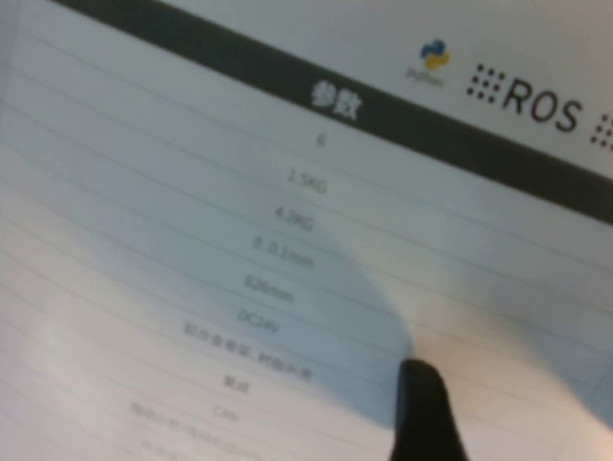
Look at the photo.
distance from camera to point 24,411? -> Approx. 0.146 m
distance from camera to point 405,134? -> Approx. 0.110 m
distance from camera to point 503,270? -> Approx. 0.113 m
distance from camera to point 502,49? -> Approx. 0.104 m
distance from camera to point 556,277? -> Approx. 0.112 m
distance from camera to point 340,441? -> Approx. 0.129 m
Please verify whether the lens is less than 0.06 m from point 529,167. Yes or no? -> No
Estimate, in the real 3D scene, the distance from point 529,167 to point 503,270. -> Approx. 0.020 m
